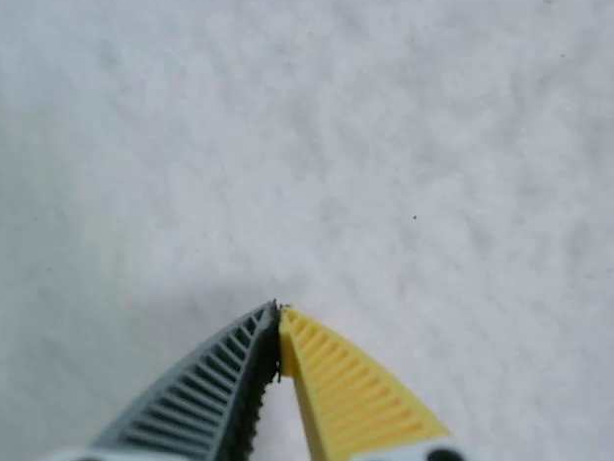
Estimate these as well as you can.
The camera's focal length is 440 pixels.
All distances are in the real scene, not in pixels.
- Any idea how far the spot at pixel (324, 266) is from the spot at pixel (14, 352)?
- 10.5 cm
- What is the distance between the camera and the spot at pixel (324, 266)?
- 14.7 cm
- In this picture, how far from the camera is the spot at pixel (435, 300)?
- 14.4 cm
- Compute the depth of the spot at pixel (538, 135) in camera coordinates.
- 15.4 cm
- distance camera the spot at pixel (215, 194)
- 15.4 cm
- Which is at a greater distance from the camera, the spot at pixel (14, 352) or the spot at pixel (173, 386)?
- the spot at pixel (14, 352)
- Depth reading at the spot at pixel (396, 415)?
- 8.8 cm
